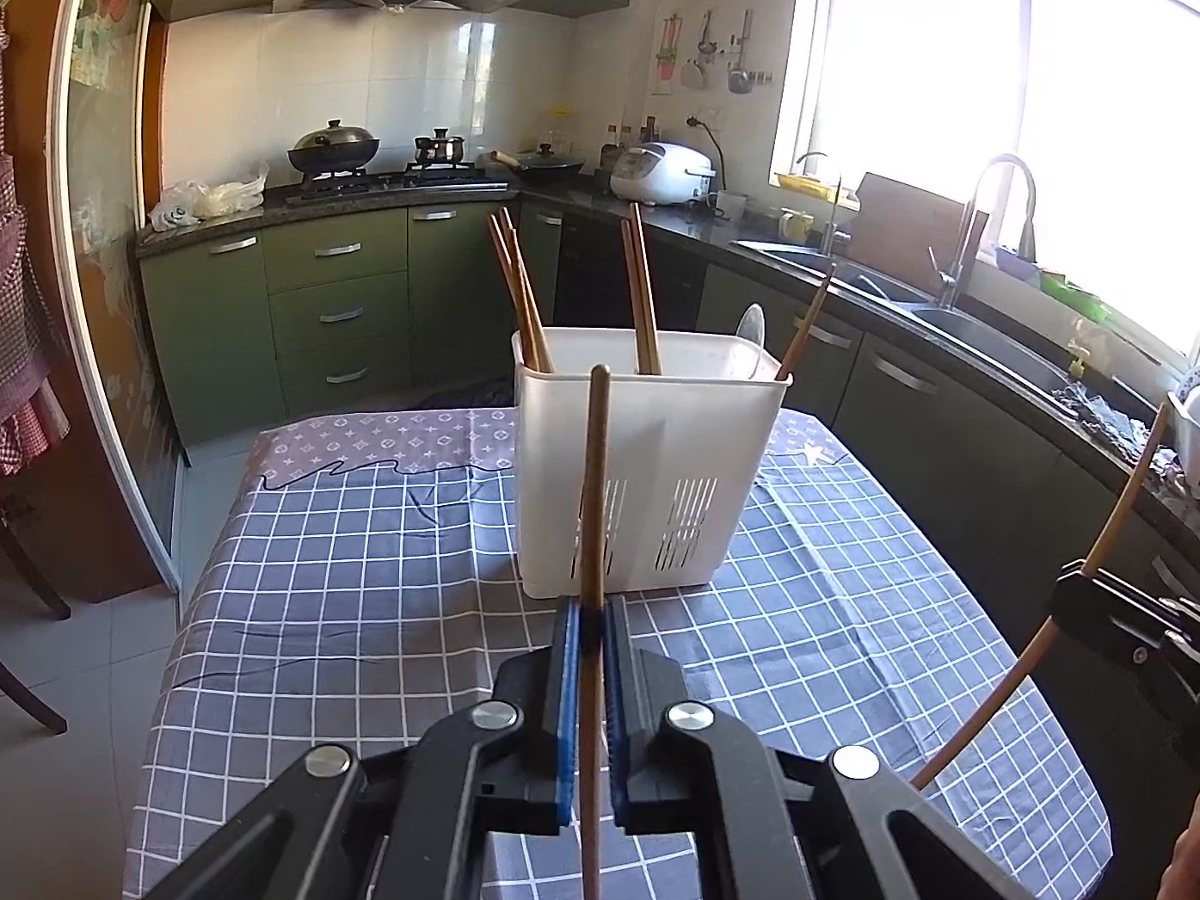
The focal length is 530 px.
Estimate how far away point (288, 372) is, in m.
1.509
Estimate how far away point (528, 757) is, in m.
0.074
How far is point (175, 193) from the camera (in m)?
1.099
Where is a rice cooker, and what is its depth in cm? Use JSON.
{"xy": [651, 174], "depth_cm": 140.3}
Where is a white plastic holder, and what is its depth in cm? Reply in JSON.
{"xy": [689, 430], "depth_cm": 26.5}
